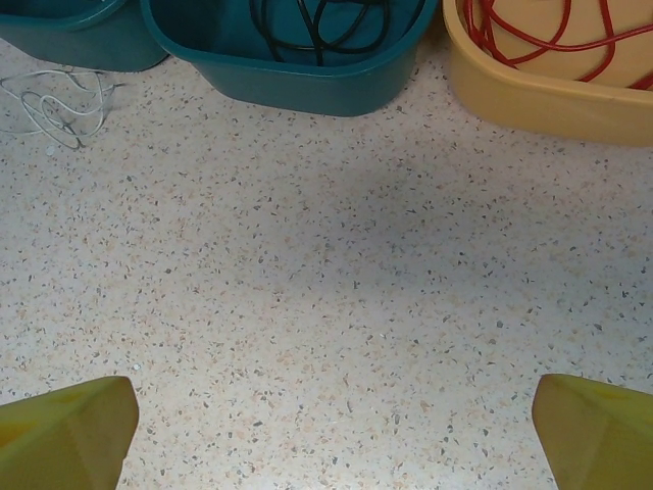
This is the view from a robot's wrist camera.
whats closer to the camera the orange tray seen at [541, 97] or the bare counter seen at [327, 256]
The orange tray
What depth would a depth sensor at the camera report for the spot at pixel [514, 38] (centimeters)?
24.6 centimetres
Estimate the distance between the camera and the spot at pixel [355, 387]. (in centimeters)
22.6 centimetres
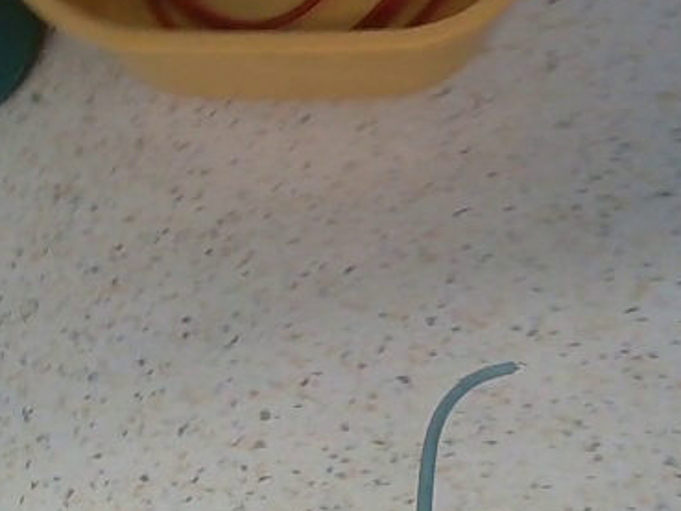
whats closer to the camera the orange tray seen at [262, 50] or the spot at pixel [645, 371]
The orange tray seen at [262, 50]
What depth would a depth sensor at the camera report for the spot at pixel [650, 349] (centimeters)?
24.9 centimetres
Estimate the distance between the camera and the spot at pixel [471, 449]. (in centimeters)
24.6 centimetres
